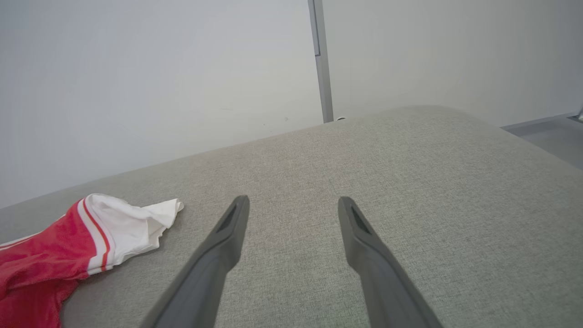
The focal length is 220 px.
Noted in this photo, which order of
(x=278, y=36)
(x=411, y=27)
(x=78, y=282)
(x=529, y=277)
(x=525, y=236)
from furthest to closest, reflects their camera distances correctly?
1. (x=411, y=27)
2. (x=278, y=36)
3. (x=78, y=282)
4. (x=525, y=236)
5. (x=529, y=277)

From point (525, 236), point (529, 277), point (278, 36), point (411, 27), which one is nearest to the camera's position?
point (529, 277)

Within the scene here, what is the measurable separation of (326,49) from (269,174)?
451 millimetres

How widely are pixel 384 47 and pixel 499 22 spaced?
326 mm

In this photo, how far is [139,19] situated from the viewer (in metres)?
0.459

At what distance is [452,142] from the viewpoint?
28.7 centimetres

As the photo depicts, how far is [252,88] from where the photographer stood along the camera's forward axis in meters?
0.564

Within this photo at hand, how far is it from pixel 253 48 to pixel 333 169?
15.84 inches

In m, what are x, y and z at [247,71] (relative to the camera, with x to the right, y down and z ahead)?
(-0.108, -0.268, 0.541)

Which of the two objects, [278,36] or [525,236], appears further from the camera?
[278,36]

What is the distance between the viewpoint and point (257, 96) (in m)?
0.577

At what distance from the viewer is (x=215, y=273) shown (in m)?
0.069

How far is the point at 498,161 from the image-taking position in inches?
9.68

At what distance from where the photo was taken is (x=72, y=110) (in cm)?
54.4

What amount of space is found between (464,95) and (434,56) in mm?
178

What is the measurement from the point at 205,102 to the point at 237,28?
18.6 cm

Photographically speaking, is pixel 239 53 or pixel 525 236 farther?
pixel 239 53

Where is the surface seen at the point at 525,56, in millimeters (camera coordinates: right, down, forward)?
(694, -373, 624)

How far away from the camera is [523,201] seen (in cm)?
19.5

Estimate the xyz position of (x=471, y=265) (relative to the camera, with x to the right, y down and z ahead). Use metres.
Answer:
(0.130, 0.060, 0.158)

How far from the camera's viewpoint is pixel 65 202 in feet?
1.180

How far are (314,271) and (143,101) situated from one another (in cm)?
60.7

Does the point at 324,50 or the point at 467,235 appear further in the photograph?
the point at 324,50
